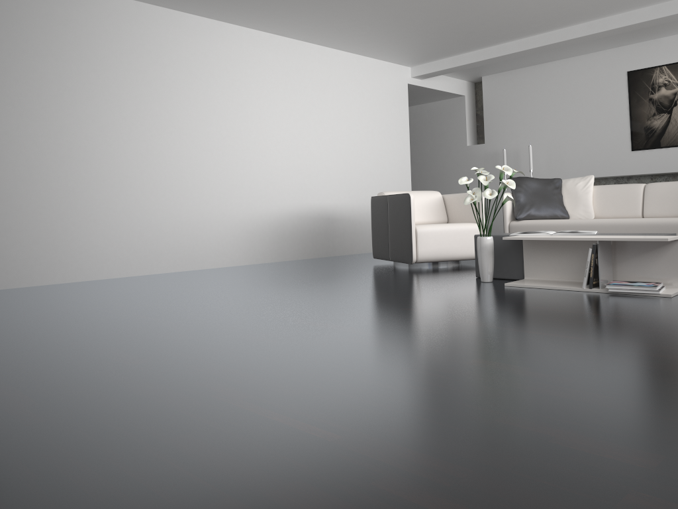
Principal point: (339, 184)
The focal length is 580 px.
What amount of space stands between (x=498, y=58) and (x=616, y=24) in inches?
57.0

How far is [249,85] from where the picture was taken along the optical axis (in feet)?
20.2

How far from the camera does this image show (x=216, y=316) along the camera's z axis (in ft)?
9.67

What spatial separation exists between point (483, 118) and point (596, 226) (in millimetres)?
4193

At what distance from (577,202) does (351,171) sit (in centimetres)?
264

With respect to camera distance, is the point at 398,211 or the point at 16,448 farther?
the point at 398,211

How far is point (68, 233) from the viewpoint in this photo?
4.80 m

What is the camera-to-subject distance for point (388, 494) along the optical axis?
103 centimetres

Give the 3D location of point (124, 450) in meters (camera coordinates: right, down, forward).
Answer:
(-0.47, 0.58, 1.27)

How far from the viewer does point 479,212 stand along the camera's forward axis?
160 inches

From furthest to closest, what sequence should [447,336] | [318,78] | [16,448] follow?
[318,78]
[447,336]
[16,448]

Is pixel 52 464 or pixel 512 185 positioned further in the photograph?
pixel 512 185

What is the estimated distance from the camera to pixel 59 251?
15.6 ft

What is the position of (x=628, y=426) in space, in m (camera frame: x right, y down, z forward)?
(0.65, 0.55, 1.32)

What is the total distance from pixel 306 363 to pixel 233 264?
13.3ft

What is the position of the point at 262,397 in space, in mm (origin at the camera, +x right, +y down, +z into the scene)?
(-211, 588, 1611)

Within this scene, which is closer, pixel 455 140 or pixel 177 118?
pixel 177 118

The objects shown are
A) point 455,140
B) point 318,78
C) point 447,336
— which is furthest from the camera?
point 455,140

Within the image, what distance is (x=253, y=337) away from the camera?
2.41 m

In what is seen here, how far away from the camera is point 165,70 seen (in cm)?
550

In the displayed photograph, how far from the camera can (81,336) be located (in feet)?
8.34

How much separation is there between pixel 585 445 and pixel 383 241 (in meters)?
4.28

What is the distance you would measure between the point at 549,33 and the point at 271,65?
3.19 meters
